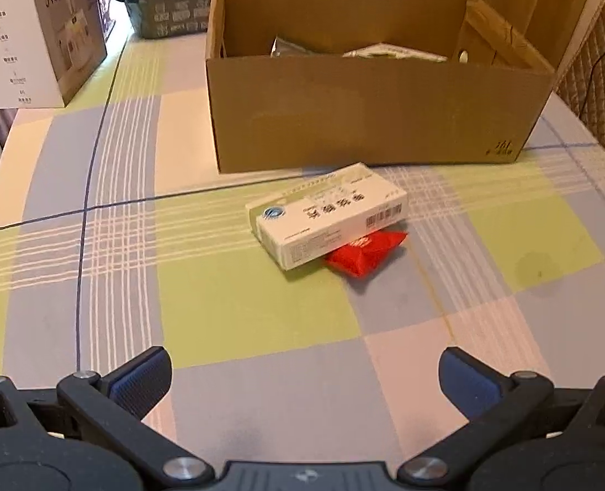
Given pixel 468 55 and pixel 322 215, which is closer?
pixel 322 215

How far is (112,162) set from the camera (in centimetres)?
39.6

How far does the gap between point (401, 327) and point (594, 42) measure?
38.15 inches

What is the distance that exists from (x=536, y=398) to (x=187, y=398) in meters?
0.243

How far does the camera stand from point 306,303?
319 mm

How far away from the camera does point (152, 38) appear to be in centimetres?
54.6

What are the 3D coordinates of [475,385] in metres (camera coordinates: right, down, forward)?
(0.048, 0.039, 0.103)

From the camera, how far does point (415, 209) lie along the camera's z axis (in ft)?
1.260

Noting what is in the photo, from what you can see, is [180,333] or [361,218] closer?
[180,333]

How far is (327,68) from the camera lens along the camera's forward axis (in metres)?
0.305

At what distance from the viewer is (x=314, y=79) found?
0.312m

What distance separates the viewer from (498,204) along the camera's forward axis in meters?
0.395

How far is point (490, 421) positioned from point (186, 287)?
0.920 ft

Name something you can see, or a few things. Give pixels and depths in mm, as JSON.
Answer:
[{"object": "open cardboard box", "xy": [377, 115], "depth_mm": 354}, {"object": "red packet", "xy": [366, 251], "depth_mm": 318}, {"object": "white medicine box", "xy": [329, 220], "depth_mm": 315}, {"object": "white appliance box", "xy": [36, 30], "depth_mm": 349}]

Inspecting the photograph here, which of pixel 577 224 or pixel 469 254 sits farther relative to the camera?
pixel 577 224

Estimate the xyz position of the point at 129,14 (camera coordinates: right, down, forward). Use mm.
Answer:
(-259, -348, 509)

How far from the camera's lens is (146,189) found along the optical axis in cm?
37.8

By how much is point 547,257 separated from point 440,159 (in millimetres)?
152
